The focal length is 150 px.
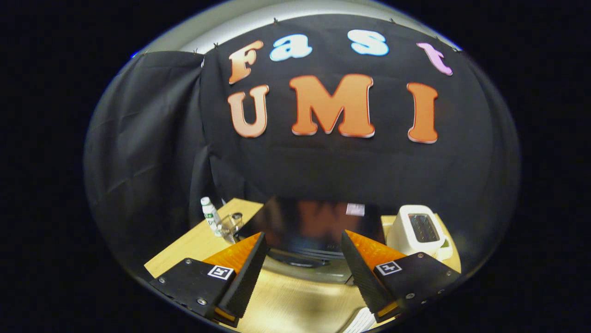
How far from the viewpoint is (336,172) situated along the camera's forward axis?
626mm

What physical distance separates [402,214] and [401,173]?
26.7 cm

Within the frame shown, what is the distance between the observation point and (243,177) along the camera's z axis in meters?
0.847

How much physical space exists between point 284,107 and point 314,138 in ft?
0.679

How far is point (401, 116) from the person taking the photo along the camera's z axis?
17.53 inches

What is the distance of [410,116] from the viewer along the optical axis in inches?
16.94

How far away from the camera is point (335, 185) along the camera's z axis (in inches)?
25.41

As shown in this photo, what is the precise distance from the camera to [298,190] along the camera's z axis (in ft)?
2.386

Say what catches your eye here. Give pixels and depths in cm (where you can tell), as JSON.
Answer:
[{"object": "white pop-up toaster", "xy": [418, 229]}, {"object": "clear glass jar", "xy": [231, 226]}, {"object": "wooden table", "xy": [193, 243], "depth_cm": 39.3}, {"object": "small white bottle", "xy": [209, 215], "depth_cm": 41.5}]

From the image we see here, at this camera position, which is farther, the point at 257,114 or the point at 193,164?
the point at 193,164

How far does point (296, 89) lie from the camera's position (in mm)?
555

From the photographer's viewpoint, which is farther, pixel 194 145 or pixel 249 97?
pixel 194 145

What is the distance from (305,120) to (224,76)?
64.3 centimetres

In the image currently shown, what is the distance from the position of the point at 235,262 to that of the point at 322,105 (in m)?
0.615

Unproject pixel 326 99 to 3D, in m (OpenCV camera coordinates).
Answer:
(0.105, -0.332, 0.532)

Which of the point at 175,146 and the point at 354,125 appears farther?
the point at 175,146

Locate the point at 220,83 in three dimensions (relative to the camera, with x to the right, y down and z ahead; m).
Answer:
(-0.486, -0.622, 0.670)

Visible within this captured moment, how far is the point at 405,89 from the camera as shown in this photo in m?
0.392
